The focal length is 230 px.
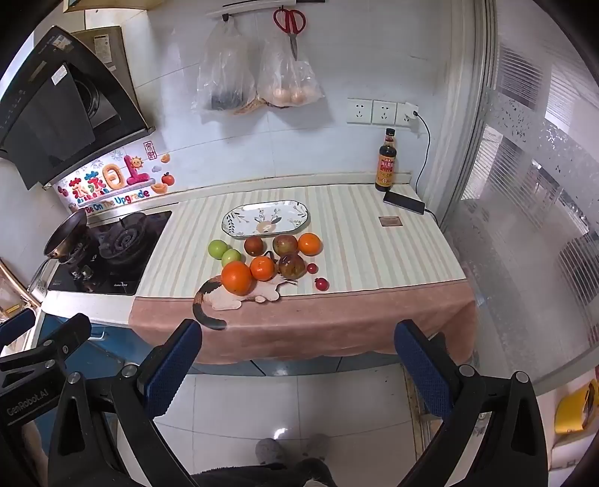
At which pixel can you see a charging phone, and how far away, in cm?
(404,202), 76.7 cm

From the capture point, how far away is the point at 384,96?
0.598m

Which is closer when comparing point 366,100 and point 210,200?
point 366,100

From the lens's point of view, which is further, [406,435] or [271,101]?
[406,435]

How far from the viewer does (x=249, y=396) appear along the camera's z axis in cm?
104.6

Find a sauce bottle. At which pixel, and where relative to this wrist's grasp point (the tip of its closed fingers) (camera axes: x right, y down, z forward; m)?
(386, 161), offset (0.311, -0.363, 0.599)

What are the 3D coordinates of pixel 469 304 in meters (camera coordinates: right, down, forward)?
(0.475, 0.139, 0.504)

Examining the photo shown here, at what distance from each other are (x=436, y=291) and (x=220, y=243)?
0.608 metres

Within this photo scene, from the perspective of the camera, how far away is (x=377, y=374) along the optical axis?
1082mm

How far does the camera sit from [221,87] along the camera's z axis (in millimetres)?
482

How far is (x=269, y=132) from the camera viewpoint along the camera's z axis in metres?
0.710

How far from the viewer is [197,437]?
868 mm

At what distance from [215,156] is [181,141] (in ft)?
0.482

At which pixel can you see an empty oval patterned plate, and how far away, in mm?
[264,218], 748 mm

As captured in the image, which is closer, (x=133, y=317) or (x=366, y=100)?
(x=133, y=317)

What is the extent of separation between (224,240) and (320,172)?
1.433 feet

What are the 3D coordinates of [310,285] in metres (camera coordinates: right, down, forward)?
(0.031, 0.077, 0.578)

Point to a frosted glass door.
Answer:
(524, 225)

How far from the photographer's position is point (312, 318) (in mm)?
518

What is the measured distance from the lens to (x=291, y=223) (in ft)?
2.369

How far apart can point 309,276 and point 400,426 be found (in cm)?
101.4
